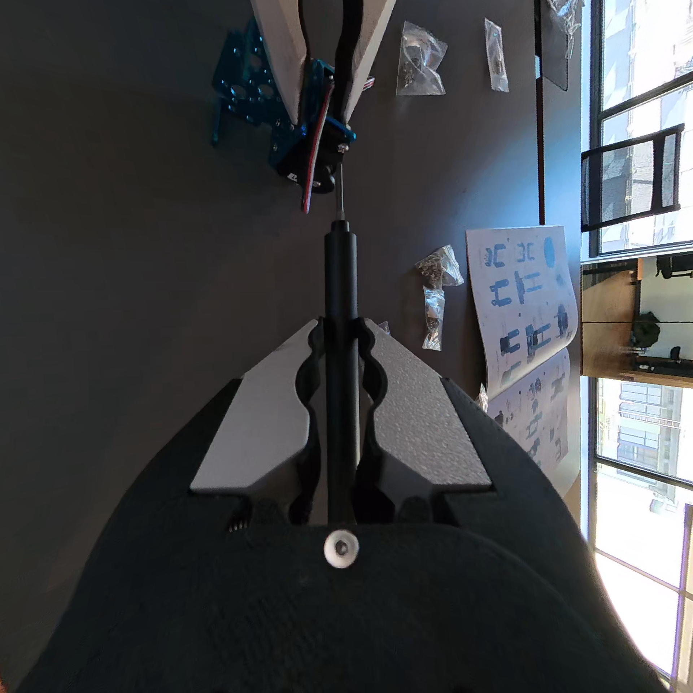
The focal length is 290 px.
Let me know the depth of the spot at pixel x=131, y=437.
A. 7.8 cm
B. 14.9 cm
B
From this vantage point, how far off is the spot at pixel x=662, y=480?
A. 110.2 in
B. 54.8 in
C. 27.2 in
A
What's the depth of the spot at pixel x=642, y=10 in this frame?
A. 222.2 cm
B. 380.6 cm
A
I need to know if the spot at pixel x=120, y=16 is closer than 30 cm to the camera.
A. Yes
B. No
A
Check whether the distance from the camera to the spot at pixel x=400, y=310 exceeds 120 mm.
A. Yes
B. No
A
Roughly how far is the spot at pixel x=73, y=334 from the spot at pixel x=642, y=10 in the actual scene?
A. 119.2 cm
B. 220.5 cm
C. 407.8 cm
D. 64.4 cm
C
